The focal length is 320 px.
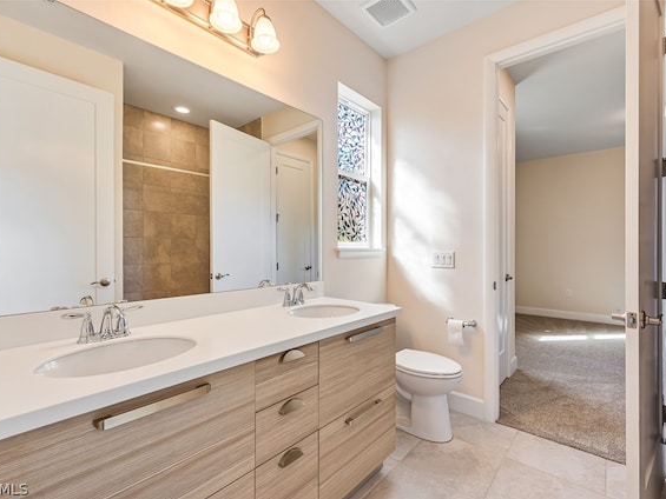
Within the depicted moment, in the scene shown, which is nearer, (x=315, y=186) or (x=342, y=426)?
(x=342, y=426)

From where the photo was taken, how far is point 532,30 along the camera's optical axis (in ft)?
6.53

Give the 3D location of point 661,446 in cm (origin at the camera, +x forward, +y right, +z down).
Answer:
(152, 151, 91)

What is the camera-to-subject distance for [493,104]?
212cm

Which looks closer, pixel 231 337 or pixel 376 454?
pixel 231 337

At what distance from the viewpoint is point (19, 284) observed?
3.23 feet

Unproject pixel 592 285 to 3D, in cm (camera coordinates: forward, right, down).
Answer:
(481, 378, 53)

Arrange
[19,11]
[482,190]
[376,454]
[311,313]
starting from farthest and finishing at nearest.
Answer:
[482,190]
[311,313]
[376,454]
[19,11]

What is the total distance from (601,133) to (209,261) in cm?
499

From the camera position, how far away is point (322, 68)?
6.85 ft

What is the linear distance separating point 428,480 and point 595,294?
15.3ft

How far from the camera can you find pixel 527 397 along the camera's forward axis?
8.03ft

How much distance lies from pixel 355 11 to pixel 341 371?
2198 millimetres

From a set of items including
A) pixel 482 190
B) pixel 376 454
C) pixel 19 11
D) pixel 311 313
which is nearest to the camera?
pixel 19 11

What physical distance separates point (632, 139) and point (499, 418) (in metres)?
1.84

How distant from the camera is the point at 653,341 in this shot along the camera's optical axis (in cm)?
136

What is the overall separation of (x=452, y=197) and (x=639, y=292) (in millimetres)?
1312

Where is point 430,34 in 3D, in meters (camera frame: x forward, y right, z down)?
(2.31, 0.69, -1.54)

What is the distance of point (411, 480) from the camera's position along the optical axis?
157 cm

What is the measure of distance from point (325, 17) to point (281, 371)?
2197 mm

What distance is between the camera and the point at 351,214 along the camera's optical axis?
2.41 m

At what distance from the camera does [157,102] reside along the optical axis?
4.36ft

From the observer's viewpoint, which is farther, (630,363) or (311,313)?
(311,313)
